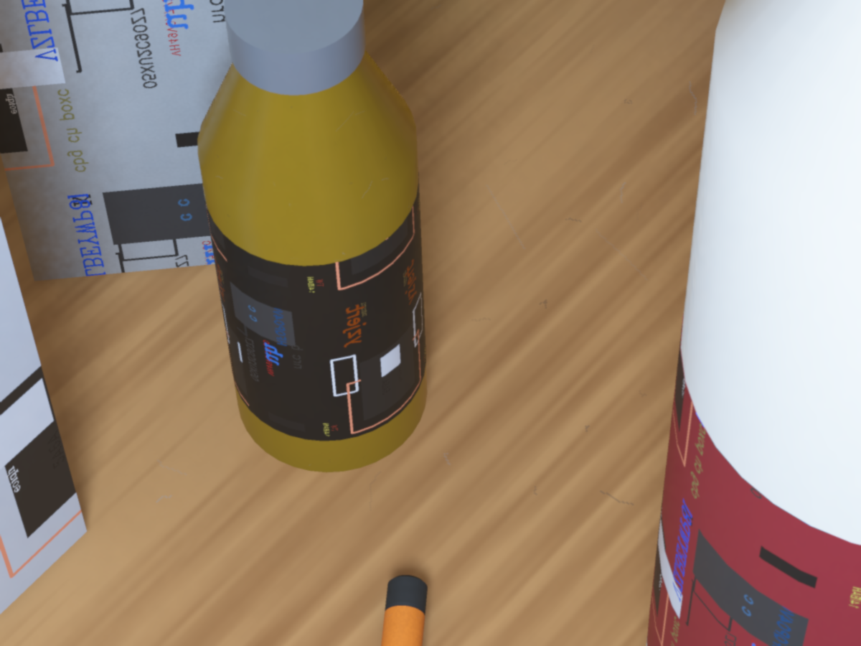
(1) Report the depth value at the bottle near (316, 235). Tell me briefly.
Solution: It's roughly 517 mm from the lens.
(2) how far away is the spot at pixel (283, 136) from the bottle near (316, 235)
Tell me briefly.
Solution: The distance is about 26 mm.
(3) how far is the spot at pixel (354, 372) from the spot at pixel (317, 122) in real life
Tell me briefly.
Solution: ~83 mm
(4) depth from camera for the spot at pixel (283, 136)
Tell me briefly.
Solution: 503 mm, roughly.
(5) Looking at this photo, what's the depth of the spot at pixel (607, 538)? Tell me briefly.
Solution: Looks like 584 mm.
